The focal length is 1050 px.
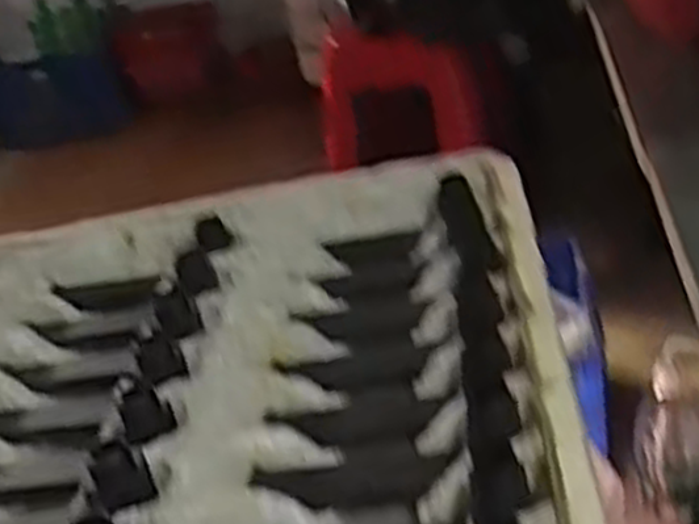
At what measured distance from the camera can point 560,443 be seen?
0.416 metres

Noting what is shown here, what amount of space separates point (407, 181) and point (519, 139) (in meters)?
1.322

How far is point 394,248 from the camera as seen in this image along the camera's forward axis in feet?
2.245

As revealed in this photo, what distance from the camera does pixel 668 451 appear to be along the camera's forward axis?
1.230 meters

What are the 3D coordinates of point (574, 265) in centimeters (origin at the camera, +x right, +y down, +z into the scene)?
(32.7, 0.6, 149.8)

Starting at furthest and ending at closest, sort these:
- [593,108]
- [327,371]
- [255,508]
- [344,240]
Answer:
[593,108] > [344,240] > [327,371] > [255,508]

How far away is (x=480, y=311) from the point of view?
1.770 ft

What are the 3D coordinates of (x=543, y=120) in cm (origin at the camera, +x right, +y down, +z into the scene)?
(36.2, -26.4, 192.6)

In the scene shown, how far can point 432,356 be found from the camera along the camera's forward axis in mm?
540

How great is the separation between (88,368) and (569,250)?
39.31 inches

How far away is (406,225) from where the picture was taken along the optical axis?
680 millimetres

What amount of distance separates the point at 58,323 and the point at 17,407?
0.081m

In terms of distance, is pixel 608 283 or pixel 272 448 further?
pixel 608 283

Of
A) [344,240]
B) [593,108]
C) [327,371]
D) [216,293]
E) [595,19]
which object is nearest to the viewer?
[327,371]

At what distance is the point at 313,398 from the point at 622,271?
1459 millimetres

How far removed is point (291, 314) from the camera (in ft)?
1.975

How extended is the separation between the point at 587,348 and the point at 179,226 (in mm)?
858

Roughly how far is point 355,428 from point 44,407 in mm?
187

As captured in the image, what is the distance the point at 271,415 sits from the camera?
1.715 feet

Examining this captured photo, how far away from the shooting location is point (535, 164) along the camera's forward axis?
1.919m

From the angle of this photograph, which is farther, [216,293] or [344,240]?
[344,240]

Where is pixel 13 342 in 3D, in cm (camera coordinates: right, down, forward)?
(-20.1, 4.8, 64.6)
